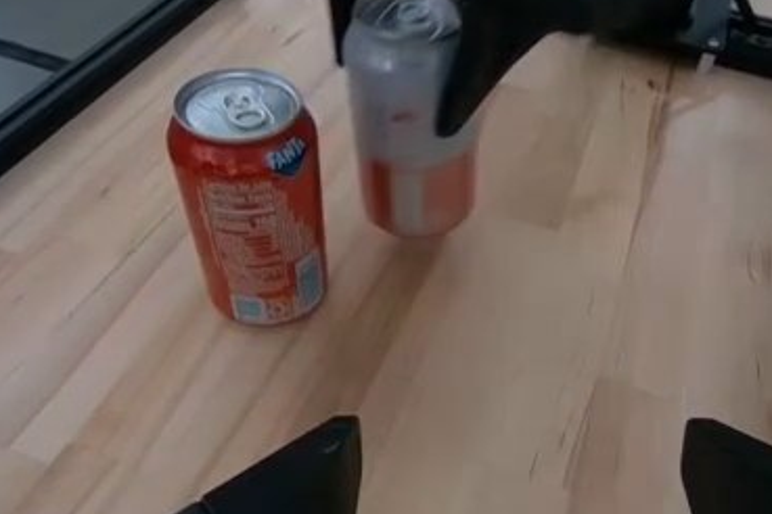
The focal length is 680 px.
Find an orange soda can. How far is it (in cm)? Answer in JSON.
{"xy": [250, 193], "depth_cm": 29.0}
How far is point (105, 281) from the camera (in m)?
0.377
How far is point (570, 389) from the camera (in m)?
0.365
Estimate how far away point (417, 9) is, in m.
0.309
